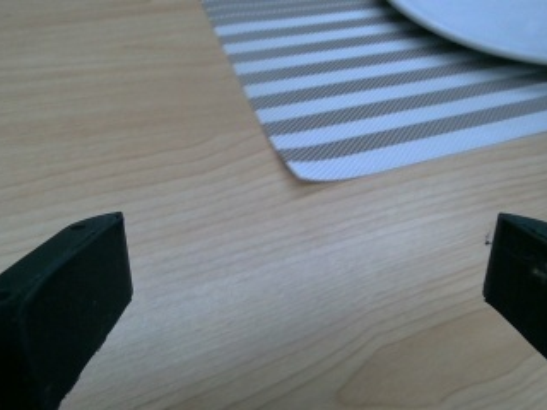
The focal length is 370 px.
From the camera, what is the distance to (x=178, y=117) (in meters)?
0.198

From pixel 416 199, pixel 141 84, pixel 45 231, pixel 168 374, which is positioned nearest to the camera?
pixel 168 374

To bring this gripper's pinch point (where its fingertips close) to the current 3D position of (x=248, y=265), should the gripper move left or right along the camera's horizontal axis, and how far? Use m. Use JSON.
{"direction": "left", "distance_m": 0.019}

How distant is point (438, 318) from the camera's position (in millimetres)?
142

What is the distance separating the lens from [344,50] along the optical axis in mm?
246

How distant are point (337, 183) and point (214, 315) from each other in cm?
8.3

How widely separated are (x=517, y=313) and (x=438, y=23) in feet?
0.734

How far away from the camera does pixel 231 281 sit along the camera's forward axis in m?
0.145

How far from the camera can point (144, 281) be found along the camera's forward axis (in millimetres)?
142

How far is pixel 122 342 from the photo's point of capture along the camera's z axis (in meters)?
0.129

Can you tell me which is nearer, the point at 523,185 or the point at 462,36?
the point at 523,185

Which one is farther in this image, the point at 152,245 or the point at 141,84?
the point at 141,84

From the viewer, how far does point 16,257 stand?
144 mm

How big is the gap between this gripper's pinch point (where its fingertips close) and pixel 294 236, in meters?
0.046

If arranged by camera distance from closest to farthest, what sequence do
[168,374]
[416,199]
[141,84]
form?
[168,374]
[416,199]
[141,84]

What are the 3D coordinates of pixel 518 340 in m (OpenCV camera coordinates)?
(0.092, 0.051, 0.139)

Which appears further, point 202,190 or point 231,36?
point 231,36

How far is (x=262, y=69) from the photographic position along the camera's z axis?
0.747 ft

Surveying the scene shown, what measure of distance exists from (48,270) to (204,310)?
81mm

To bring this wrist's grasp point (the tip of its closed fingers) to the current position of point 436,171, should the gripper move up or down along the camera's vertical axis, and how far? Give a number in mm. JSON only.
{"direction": "up", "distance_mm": 24}

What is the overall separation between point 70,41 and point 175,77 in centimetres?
7.8

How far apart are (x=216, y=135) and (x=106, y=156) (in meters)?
0.054

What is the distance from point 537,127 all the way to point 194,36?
0.712 ft

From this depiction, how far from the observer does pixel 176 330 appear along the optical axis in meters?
0.133

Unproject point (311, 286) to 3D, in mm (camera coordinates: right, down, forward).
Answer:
(15, 32, 146)

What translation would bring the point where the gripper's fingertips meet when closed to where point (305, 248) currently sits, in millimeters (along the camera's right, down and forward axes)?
(5, 11, 42)

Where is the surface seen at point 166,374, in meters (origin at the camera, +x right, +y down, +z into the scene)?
(-0.036, 0.057, 0.124)
